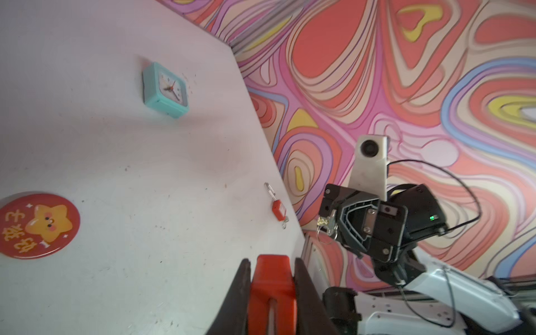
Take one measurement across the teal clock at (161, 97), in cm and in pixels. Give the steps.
Physical size ≈ 6.8 cm
Edge pixels: (153, 109), (176, 75)
Size in pixels = √((176 − 153)² + (109 − 75)²) = 41 px
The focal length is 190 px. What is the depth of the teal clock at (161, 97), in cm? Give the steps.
Depth = focal length × physical size ÷ size in pixels = 190 × 6.8 ÷ 41 = 31.5 cm
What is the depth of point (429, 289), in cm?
31.0
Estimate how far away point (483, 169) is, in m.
0.535
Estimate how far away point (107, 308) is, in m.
0.180
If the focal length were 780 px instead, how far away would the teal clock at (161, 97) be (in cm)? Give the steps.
Depth = focal length × physical size ÷ size in pixels = 780 × 6.8 ÷ 41 = 129.4 cm
